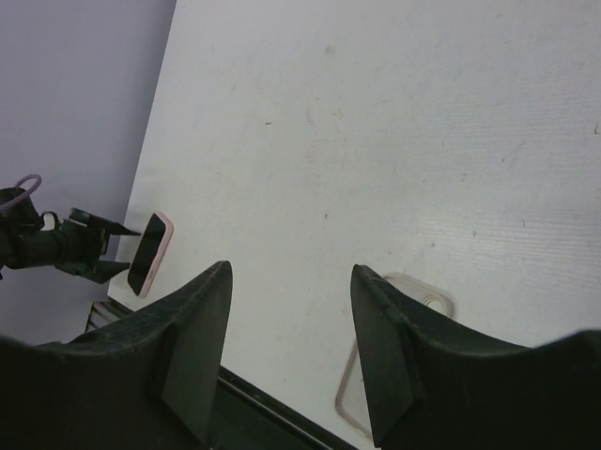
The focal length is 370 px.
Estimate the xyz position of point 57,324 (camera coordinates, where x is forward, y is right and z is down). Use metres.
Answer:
(0.758, -0.499, 0.210)

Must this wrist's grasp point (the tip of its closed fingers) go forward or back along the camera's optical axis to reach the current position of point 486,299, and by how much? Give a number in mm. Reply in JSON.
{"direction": "forward", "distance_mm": 154}

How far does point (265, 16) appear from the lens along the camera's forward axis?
0.585 meters

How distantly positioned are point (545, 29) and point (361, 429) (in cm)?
39.7

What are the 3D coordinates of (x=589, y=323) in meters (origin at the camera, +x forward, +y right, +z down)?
(0.258, 0.205, 0.071)

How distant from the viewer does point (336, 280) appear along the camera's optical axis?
1.326 feet

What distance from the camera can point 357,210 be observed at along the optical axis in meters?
0.404

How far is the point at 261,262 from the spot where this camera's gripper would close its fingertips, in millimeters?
341

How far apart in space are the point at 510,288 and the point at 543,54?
200mm

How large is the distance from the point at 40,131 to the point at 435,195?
0.726 meters

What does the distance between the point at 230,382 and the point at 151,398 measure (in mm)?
458

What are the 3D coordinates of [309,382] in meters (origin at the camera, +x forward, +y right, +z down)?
(0.403, 0.012, 0.173)

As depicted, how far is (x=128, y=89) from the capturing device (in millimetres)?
803

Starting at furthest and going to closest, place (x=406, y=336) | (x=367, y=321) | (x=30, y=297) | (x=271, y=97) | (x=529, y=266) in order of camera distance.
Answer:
(x=30, y=297) > (x=271, y=97) > (x=529, y=266) > (x=367, y=321) > (x=406, y=336)

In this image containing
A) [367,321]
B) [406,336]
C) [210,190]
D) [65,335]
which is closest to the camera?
[406,336]

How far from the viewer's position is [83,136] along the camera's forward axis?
74.9cm

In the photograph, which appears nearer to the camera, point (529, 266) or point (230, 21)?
point (529, 266)

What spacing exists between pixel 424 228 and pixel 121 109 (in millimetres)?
721

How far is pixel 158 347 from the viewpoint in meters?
0.069

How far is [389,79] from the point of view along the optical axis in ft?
1.340

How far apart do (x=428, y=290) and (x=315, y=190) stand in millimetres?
181

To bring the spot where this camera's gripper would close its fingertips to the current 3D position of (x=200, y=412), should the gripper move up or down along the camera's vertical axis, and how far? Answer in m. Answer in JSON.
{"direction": "down", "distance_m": 0.033}

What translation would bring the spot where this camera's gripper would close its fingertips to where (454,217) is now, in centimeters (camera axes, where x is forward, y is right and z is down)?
(18.4, 14.4, -2.5)

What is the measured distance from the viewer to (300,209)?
45.9cm

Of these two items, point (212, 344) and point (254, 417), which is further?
point (254, 417)

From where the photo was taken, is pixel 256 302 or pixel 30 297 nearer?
pixel 256 302

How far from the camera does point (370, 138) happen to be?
410 mm
